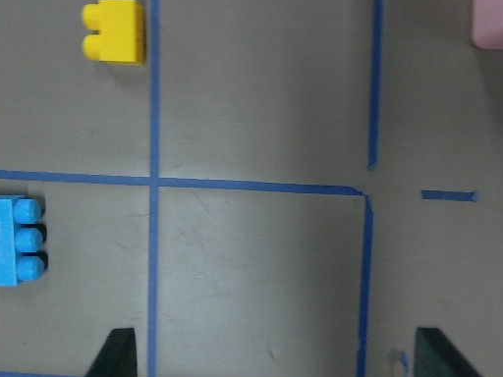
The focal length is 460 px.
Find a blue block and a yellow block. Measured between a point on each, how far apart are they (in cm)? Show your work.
Blue block: at (3, 216), depth: about 48.7 cm
Yellow block: at (117, 20), depth: about 46.6 cm
Offset in the image plane: about 24.0 cm
Depth offset = 48.7 - 46.6 = 2.1 cm
Total distance = sqrt(offset in the image plane^2 + depth offset^2) = sqrt(24.0^2 + 2.1^2) = 24.1 cm
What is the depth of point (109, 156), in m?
0.510
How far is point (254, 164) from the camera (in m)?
0.507
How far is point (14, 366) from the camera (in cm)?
53.4
